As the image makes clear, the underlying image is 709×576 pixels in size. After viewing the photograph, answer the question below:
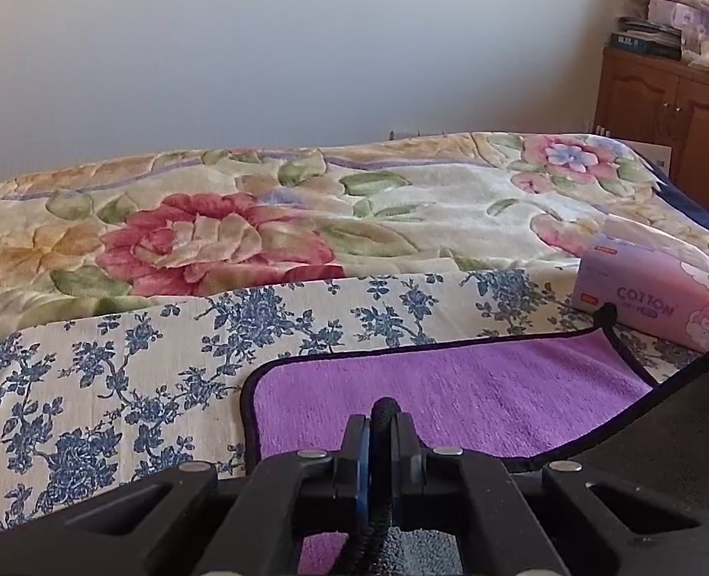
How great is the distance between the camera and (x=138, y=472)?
10.54 inches

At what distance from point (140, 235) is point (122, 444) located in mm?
351

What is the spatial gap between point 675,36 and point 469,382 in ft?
5.097

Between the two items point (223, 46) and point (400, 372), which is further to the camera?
point (223, 46)

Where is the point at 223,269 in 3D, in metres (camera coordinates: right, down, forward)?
(-0.126, -0.018, 0.509)

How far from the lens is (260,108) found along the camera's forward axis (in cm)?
146.6

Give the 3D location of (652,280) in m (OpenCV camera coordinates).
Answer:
(0.238, -0.007, 0.385)

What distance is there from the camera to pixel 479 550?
0.069m

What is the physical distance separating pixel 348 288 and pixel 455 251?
176 millimetres

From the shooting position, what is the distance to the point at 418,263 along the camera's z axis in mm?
511

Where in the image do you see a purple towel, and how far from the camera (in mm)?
(451,393), 332 mm

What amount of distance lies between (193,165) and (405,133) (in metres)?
0.980

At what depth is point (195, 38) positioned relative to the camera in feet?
4.348

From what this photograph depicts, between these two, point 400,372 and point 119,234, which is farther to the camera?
point 119,234

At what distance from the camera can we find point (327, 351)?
379mm

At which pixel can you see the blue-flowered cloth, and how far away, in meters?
(103,372), 0.345 meters

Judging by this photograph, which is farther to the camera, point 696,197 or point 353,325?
point 696,197

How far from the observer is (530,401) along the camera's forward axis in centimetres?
32.6

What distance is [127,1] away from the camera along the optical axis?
4.016 ft
